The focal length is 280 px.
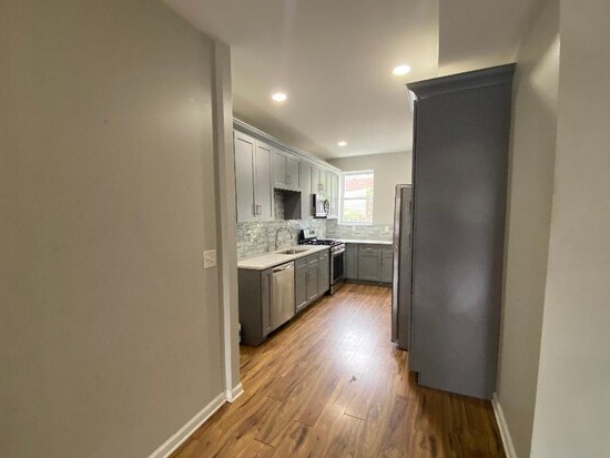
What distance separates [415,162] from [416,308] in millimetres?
1180

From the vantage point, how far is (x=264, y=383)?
2320 mm

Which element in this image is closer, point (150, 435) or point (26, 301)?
point (26, 301)

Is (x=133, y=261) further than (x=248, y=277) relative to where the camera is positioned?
No

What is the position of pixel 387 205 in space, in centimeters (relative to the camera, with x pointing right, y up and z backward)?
(174, 48, -616)

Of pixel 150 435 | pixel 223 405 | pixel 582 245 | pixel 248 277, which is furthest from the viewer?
pixel 248 277

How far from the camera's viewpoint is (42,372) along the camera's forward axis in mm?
1049

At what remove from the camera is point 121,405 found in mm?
1340

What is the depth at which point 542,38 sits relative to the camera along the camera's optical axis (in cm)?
152

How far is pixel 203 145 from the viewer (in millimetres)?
1886

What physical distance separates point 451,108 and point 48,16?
2354 millimetres

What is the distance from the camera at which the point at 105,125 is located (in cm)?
131

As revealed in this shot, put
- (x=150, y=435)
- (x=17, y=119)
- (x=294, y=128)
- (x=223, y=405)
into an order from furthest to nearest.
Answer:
(x=294, y=128)
(x=223, y=405)
(x=150, y=435)
(x=17, y=119)

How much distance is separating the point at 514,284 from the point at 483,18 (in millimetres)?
1564

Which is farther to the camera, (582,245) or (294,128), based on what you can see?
(294,128)

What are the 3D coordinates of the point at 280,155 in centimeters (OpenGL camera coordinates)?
(-37, 101, -396)

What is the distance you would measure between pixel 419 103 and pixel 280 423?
8.40ft

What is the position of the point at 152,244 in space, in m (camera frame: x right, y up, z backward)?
(-0.86, -0.09, -1.52)

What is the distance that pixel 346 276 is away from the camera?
5876 millimetres

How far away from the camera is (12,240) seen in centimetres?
98

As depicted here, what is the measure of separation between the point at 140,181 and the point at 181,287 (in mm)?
675

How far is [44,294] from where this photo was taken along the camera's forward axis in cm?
106

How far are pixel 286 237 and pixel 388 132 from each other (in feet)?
7.60
